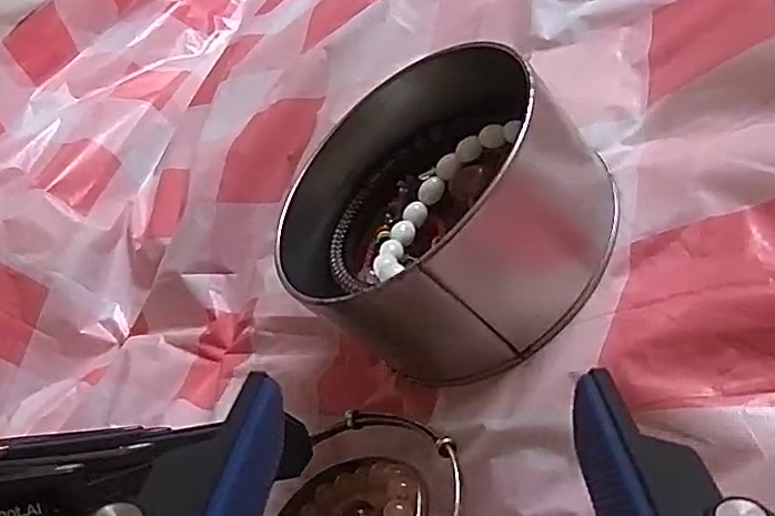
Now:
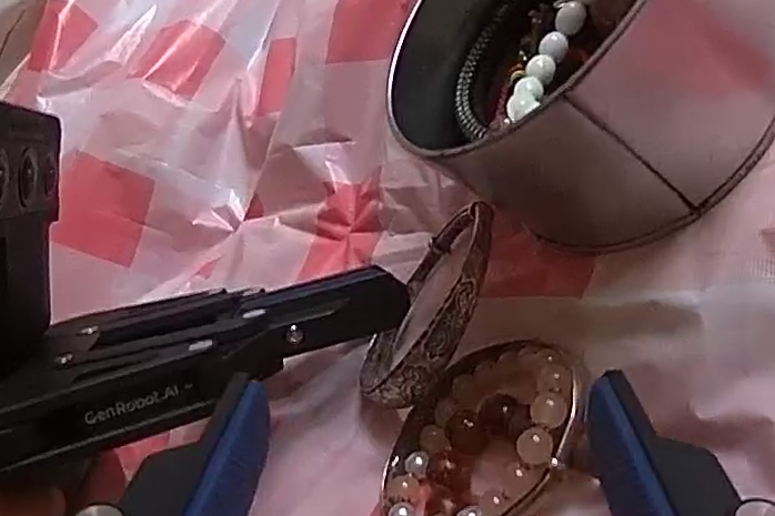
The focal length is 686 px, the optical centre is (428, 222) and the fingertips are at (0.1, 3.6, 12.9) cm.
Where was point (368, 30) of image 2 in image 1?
[255, 177]
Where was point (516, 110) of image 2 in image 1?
[381, 268]
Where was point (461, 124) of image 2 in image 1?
[334, 275]
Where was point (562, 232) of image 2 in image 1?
[413, 368]
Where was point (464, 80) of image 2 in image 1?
[338, 236]
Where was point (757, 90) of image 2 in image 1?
[577, 262]
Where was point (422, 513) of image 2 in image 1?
out of view
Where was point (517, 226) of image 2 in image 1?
[375, 360]
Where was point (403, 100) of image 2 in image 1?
[288, 250]
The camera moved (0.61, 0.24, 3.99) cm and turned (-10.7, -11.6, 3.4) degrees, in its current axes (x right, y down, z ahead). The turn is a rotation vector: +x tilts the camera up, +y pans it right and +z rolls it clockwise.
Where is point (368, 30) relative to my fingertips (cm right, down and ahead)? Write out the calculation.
Match in image 1: (255, 177)
Lens distortion: too large to triangulate
Depth ≈ 29.8 cm
Right of the camera ≈ -2.7 cm
Down from the camera ≈ -8.6 cm
Offset = (right, down, depth) - fingertips = (-2.7, -8.6, 29.8) - (0.1, 3.6, 12.9) = (-2.8, -12.2, 16.9) cm
Would the fingertips close on that exact spot? no
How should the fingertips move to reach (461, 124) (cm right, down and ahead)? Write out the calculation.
Match in image 1: (334, 275)
Lens distortion: small
Without the rotation = (334, 275) rotated by (10.7, 11.6, -3.4) degrees = (473, 148)
Shift in y = 148 - 124 = 24 px
Pixels from centre = 148 - 222 = -74 px
Depth = (focal length * move down - pixels from centre * move ahead) / shift = (686 * 0.24 - (-74) * 3.99) / 24 = (164.64 - (-295.26)) / 24 = 459.9 / 24 = 19.2 cm
Right of the camera = (x - centre x) * depth / focal length = (461 - 428) * 19.2 / 686 = 0.9 cm
Down from the camera = (y - centre y) * depth / focal length = (124 - 222) * 19.2 / 686 = -2.7 cm
Offset = (right, down, depth) - fingertips = (0.9, -2.7, 19.2) - (0.1, 3.6, 12.9) = (0.8, -6.3, 6.3) cm
Would the fingertips close on that exact spot? no
